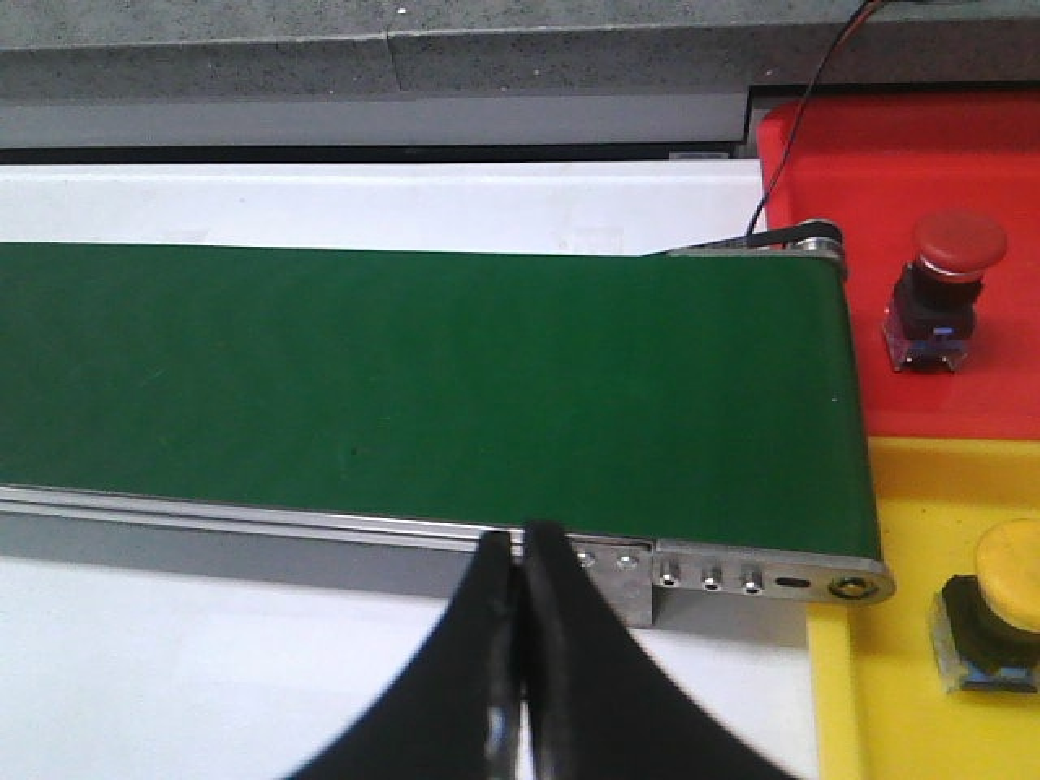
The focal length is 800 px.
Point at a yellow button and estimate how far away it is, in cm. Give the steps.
Position in the image: (1014, 577)
Endpoints: (1006, 522), (1006, 621)
Size in pixels = 621 − 522 = 99 px
Actual size ≈ 3.2 cm
Distance from the camera = focal length × actual size / size in pixels = 800 × 3.2 / 99 = 25.9 cm
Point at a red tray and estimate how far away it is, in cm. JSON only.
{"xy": [912, 177], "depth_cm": 49.4}
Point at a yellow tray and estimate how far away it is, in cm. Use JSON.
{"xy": [912, 538], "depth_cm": 34.6}
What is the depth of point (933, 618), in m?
0.310
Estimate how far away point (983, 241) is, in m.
0.349
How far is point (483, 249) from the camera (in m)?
0.503
